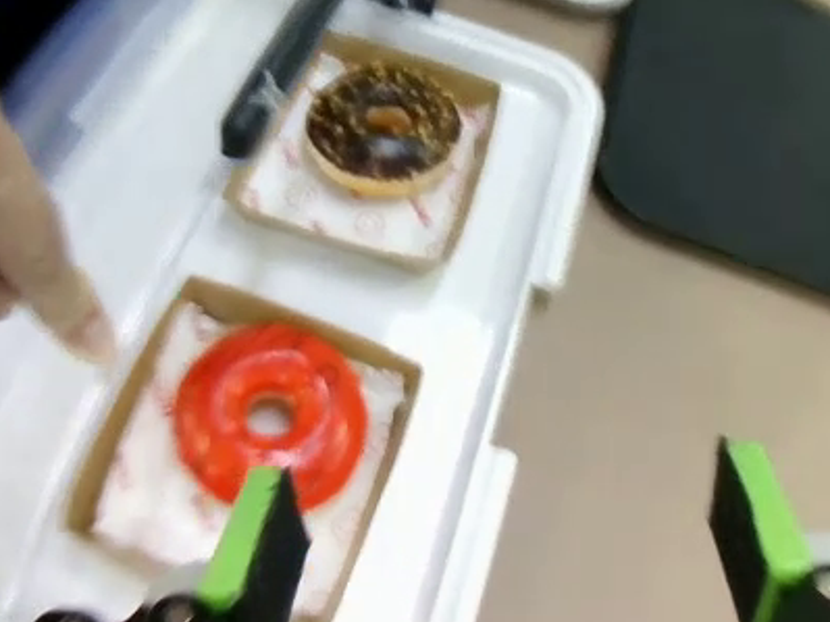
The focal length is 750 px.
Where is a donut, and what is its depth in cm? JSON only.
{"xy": [277, 367], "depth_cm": 34.0}
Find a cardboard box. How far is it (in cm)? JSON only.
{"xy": [227, 304], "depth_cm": 36.4}
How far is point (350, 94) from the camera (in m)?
0.442
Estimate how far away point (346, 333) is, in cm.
36.0
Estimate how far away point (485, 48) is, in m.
0.500
